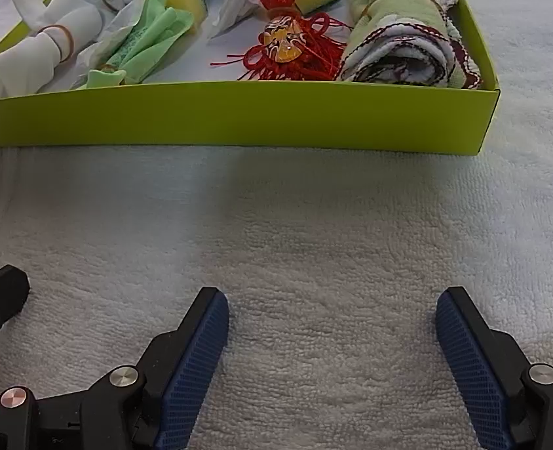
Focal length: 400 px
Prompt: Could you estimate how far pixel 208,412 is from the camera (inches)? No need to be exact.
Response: 4 in, roughly.

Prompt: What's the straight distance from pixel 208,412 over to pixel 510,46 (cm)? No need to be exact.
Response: About 23 cm, straight-line.

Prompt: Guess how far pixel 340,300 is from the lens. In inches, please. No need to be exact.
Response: Maybe 5 in.

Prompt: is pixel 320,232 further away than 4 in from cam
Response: yes

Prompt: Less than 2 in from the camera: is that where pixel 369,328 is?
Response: no

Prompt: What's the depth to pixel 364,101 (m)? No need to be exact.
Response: I'd estimate 0.13 m.

